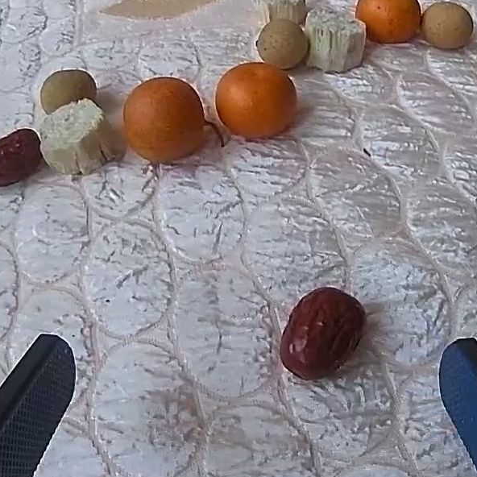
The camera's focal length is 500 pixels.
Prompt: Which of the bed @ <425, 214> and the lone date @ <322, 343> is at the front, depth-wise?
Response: the lone date

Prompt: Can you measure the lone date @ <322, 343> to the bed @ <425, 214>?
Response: 0.071m

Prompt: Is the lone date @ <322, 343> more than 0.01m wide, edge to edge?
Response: yes

